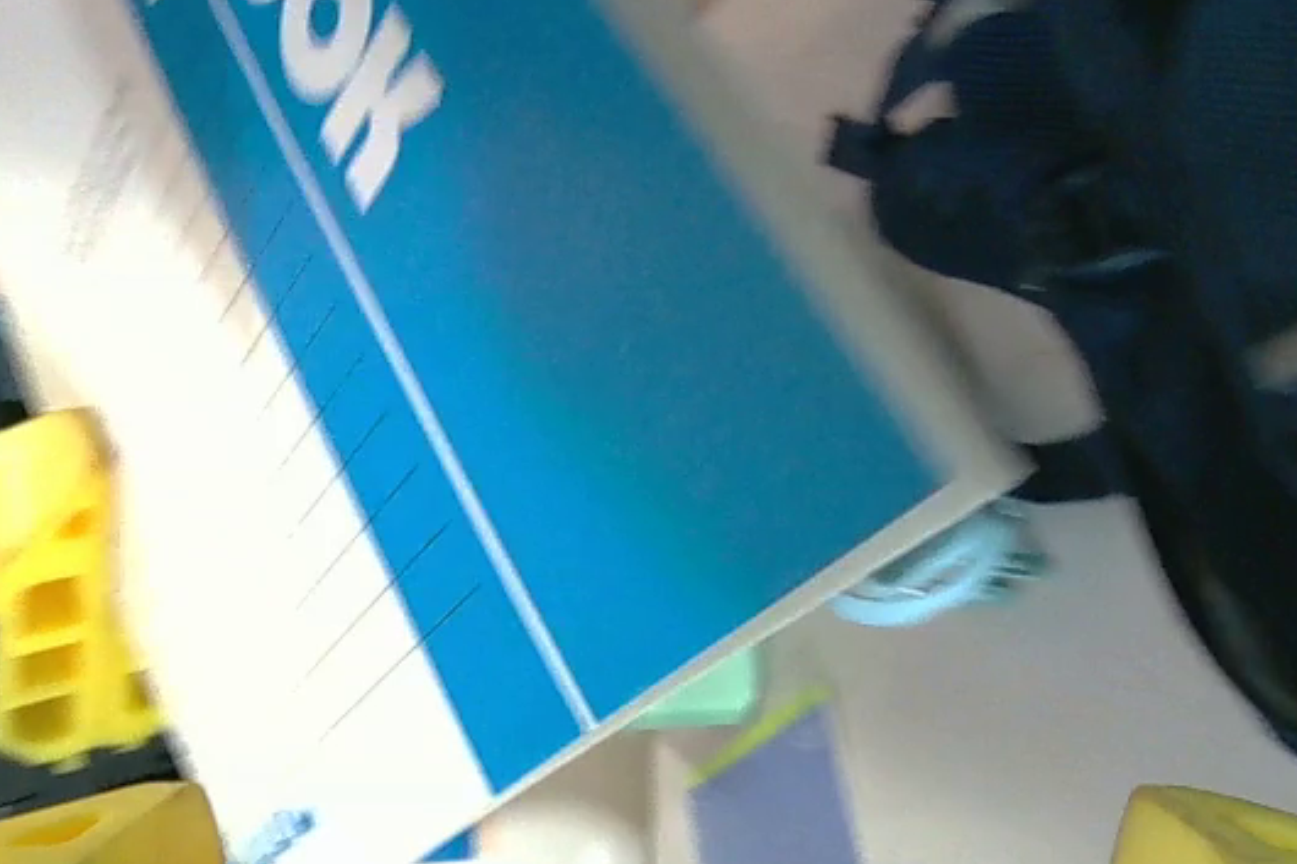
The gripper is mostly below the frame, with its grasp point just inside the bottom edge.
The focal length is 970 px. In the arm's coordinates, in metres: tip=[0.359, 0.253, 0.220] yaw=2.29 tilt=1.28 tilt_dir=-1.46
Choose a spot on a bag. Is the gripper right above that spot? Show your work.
Bag: pixel (1246, 221)
Where the gripper would land: right of the image
Gap right in the image ≈ -0.050 m
Gap up in the image ≈ 0.104 m
Image right, in the arm's axes = (cos(yaw), sin(yaw)) = (cos(2.29), sin(2.29)) = (-0.659, 0.752)
Image up, in the arm's axes = (-sin(yaw), cos(yaw)) = (-0.752, -0.659)
Move = gap right · image right + gap up · image up = -0.050 · (-0.659, 0.752) + 0.104 · (-0.752, -0.659) = (-0.045, -0.106) m
New position = tip + move = (0.359, 0.253) + (-0.045, -0.106) = (0.314, 0.147) m
Distance to move = √((-0.045)² + (-0.106)²) = 0.115 m
Lined up (within 0.02 m)? 0.115 ≥ 0.02, so no
